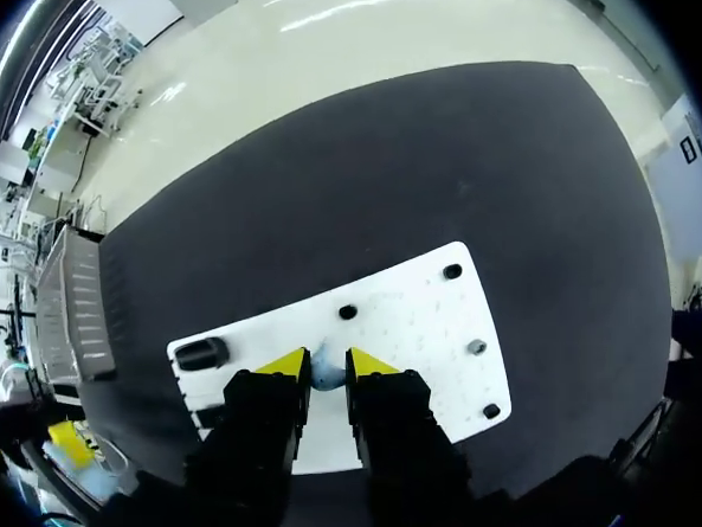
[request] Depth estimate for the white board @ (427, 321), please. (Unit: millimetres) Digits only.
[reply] 174
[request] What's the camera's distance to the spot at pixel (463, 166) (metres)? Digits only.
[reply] 0.190
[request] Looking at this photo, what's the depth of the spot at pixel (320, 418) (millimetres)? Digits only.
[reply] 174
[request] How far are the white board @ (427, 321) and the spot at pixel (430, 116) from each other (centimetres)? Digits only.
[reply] 18.4
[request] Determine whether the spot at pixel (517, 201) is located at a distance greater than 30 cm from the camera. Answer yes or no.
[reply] no
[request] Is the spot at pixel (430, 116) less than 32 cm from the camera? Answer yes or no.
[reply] yes
